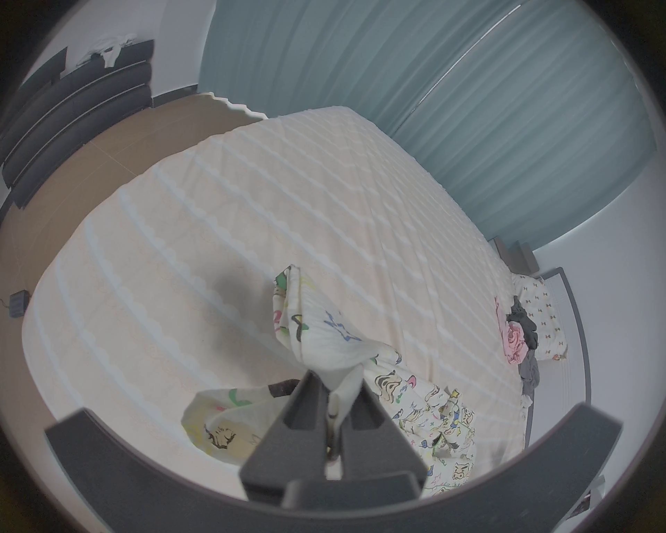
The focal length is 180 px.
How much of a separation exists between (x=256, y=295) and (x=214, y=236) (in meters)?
0.106

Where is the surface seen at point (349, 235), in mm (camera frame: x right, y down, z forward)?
(34, -63, 356)

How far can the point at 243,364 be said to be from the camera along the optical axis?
18.4 cm

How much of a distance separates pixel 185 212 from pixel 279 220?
0.151 m

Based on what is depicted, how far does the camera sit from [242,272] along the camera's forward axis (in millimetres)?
231

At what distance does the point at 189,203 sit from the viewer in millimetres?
228

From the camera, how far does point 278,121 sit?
1.468ft

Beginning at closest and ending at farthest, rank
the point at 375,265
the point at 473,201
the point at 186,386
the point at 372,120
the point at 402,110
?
the point at 186,386
the point at 375,265
the point at 402,110
the point at 372,120
the point at 473,201

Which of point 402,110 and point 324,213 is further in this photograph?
point 402,110

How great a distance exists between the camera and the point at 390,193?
20.83 inches

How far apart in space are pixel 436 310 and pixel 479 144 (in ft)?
3.992

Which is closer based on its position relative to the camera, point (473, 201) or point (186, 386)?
point (186, 386)

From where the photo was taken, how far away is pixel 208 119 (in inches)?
35.15

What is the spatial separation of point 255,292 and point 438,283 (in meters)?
0.459

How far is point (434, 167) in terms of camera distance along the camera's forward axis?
1058mm

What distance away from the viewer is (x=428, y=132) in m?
0.898

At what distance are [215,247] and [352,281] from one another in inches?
8.82

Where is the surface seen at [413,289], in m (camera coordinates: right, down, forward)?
(0.181, 0.052, 0.382)

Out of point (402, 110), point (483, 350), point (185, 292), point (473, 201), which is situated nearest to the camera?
point (185, 292)

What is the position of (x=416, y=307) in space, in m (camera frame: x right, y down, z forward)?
(0.183, 0.088, 0.365)

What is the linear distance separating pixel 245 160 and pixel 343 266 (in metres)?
0.297

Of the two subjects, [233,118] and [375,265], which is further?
[233,118]

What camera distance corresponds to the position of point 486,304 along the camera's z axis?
594 millimetres
